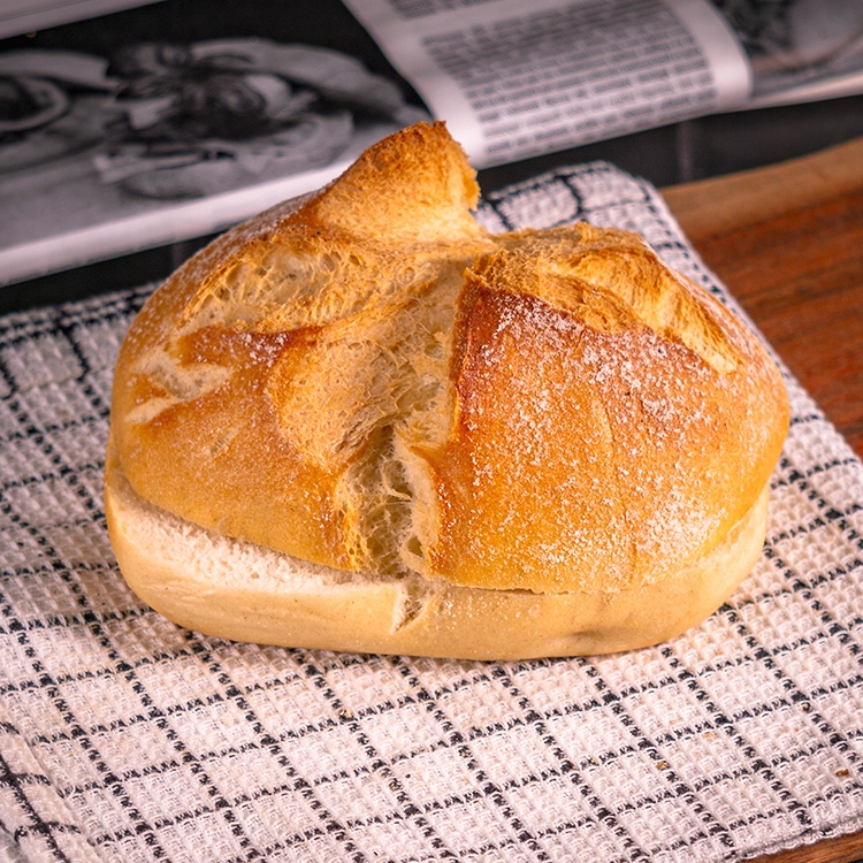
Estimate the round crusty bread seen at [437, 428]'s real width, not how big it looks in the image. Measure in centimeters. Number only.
15.0

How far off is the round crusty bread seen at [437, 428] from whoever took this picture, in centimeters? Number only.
41.7

